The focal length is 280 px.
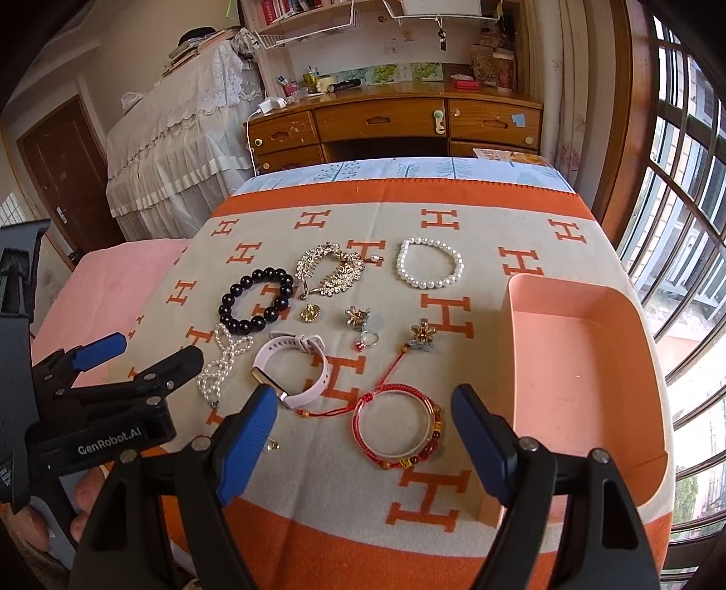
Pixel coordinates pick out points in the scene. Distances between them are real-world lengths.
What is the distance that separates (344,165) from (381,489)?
1.729 ft

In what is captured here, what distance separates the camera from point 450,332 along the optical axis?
22.5 centimetres

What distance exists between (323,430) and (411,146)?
102.6cm

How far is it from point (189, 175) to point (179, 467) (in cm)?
150.8

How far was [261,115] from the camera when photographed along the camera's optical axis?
0.911m

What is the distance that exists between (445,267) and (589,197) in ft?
2.723

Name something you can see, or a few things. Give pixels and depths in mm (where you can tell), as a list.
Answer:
- wooden desk (395, 123): 824 mm
- black bead bracelet (257, 300)
- coin pendant (311, 312): 261 mm
- pink watch (293, 368): 231 mm
- empty pink box (586, 363): 176 mm
- pearl necklace (223, 363)

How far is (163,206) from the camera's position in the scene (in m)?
1.246

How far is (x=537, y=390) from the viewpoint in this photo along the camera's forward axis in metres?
0.175

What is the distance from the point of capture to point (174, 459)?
0.210ft

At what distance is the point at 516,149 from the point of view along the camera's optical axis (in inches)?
29.45

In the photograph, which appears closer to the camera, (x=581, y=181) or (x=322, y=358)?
(x=322, y=358)

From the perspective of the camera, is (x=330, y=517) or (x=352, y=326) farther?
(x=352, y=326)

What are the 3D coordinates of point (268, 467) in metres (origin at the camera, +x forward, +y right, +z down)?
(0.179, -0.073, 0.118)

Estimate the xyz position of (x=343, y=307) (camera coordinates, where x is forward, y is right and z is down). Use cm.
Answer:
(26.3, -2.0, -0.5)

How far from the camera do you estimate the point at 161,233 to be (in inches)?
56.06

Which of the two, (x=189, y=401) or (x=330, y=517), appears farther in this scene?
(x=189, y=401)

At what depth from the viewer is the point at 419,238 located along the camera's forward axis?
11.73 inches
